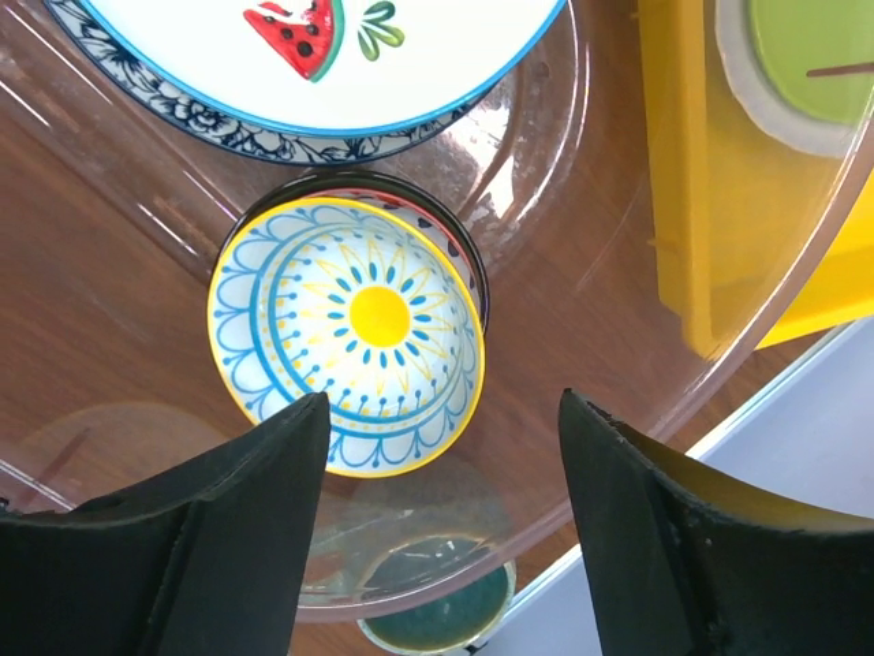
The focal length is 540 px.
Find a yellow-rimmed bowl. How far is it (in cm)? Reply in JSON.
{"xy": [348, 328], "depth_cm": 26.5}
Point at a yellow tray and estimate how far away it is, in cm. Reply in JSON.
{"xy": [683, 178], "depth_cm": 26.4}
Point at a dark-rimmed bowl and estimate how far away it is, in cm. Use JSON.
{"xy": [434, 207], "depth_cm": 23.8}
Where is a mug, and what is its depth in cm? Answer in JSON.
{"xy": [437, 615], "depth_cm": 33.8}
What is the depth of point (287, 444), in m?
0.110
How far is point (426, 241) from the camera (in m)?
0.194
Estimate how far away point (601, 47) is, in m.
0.286
